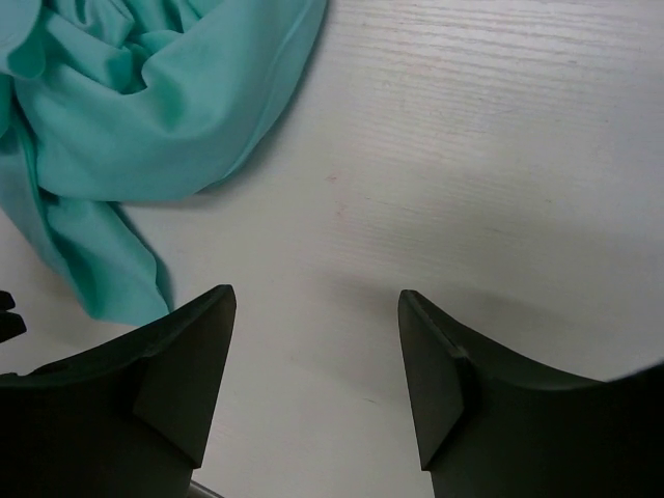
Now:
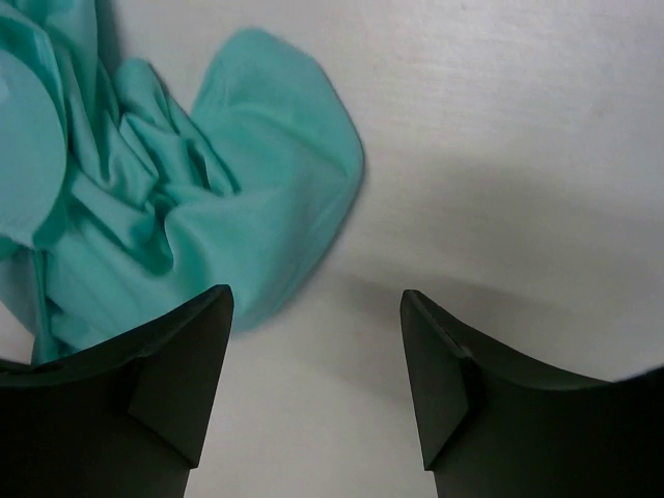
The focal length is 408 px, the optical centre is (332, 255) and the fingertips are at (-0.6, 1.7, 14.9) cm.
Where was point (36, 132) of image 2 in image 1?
out of view
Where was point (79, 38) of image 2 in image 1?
out of view
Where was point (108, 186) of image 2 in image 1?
[84, 26]
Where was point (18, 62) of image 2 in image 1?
out of view
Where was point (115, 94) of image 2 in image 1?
out of view
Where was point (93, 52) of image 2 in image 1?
out of view
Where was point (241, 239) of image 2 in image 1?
[210, 58]
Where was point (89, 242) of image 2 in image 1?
[67, 85]
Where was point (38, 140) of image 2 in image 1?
out of view
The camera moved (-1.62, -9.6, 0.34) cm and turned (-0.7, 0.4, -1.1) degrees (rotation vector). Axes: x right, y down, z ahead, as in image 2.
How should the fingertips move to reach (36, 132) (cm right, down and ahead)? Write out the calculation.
In image 1: out of view, so can't triangulate
Estimated depth ≈ 20.9 cm
Right of the camera ≈ -15.4 cm
Down from the camera ≈ -6.4 cm
Offset = (right, down, depth) − fingertips = (-15.4, -6.4, 20.9) − (-0.6, 1.7, 14.9) = (-14.8, -8.1, 6.0) cm
If I closed now, would that point be between the fingertips? no
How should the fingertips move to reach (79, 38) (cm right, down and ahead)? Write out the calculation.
In image 1: out of view, so can't triangulate
Estimated depth ≈ 23.2 cm
Right of the camera ≈ -14.6 cm
Down from the camera ≈ -12.5 cm
Offset = (right, down, depth) − fingertips = (-14.6, -12.5, 23.2) − (-0.6, 1.7, 14.9) = (-14.0, -14.2, 8.3) cm
If I closed now, would that point be between the fingertips? no
